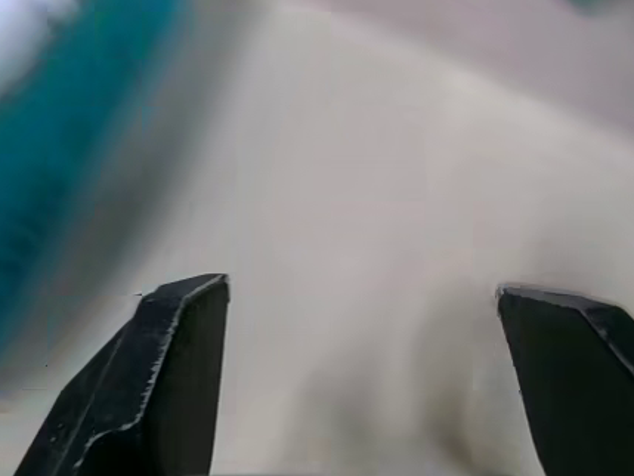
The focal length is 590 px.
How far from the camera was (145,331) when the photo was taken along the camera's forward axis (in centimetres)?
7.2

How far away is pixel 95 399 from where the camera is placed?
63 millimetres

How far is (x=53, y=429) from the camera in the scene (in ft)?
0.202

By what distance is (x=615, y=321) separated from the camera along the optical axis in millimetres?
75

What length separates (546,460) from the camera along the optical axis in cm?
8.5

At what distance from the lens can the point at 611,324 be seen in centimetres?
7.5

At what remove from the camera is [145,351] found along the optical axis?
69mm

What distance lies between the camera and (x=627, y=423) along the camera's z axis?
6.7 cm

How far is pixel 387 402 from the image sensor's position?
6.89 inches
